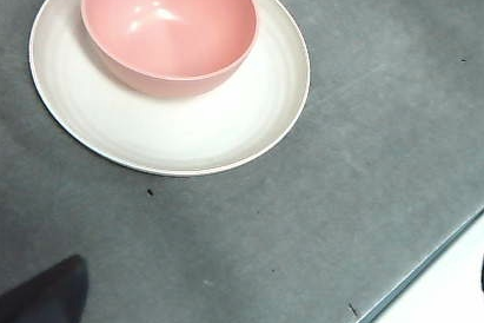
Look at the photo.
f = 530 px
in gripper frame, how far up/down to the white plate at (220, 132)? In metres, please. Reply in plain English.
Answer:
For the arm to point straight at the white plate at (220, 132), its up/down shift in the gripper's own frame is 0.064 m down.
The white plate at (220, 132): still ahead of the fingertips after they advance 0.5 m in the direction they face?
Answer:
No.
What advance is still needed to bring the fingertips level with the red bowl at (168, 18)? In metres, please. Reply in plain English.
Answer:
The approach depth from the fingertips to the red bowl at (168, 18) is about 0.330 m.
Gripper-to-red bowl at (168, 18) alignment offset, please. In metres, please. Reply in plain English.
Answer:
The end effector points straight at the red bowl at (168, 18) after shifting 0.095 m to the left and 0.011 m up.
